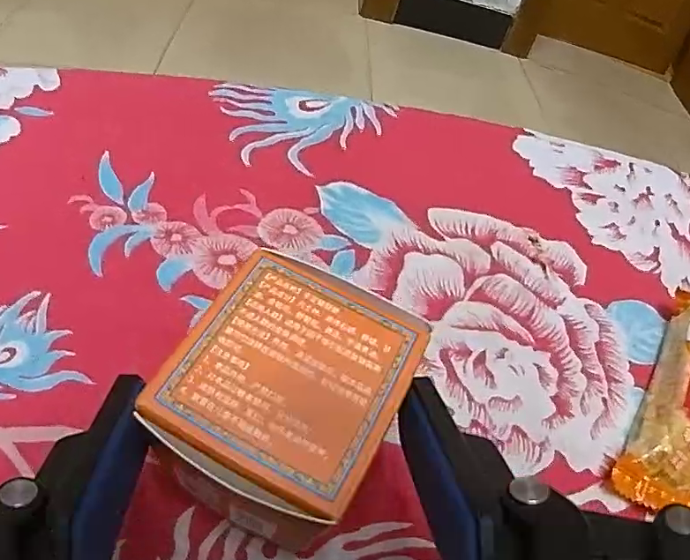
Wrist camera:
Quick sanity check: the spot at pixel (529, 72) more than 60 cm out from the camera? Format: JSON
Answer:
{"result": true}
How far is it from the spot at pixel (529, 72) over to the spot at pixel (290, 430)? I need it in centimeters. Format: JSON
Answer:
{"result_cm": 164.3}
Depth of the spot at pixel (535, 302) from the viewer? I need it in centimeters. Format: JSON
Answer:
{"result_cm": 19.8}
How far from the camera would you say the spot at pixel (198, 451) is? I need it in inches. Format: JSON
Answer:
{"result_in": 3.7}
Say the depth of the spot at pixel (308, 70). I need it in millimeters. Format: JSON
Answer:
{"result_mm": 1226}
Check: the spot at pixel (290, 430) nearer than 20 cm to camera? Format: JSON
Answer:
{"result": true}
